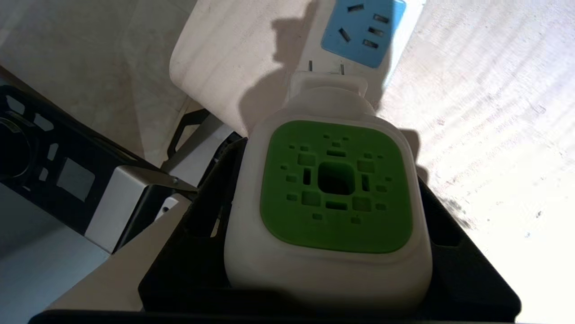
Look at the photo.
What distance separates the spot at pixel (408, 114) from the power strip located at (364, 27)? 6.4 cm
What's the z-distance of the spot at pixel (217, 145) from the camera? 83.4 cm
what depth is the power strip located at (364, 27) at 15.5 cm
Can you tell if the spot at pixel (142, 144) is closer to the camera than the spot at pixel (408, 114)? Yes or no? no
